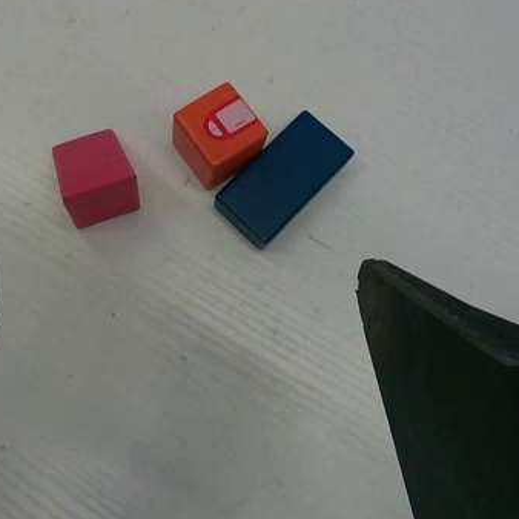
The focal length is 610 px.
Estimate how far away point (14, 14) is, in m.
0.30
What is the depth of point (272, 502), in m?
0.23
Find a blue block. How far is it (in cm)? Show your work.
Location: (261, 200)
Edge pixels: (235, 225), (330, 131)
Size in pixels = sqrt((330 - 235)^2 + (225 - 131)^2) = 134 px
True size ≈ 6.0 cm
Distance = focal length * true size / size in pixels = 610 * 6.0 / 134 = 27.3 cm
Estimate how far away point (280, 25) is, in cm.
30.0
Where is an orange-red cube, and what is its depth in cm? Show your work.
Location: (217, 132)
Edge pixels: (185, 158), (251, 110)
Size in pixels = sqrt((251 - 185)^2 + (158 - 110)^2) = 82 px
True size ≈ 3.5 cm
Distance = focal length * true size / size in pixels = 610 * 3.5 / 82 = 26.0 cm
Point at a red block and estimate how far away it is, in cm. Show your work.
Location: (99, 178)
Edge pixels: (61, 189), (131, 166)
Size in pixels = sqrt((131 - 61)^2 + (189 - 166)^2) = 74 px
True size ≈ 2.8 cm
Distance = focal length * true size / size in pixels = 610 * 2.8 / 74 = 23.1 cm
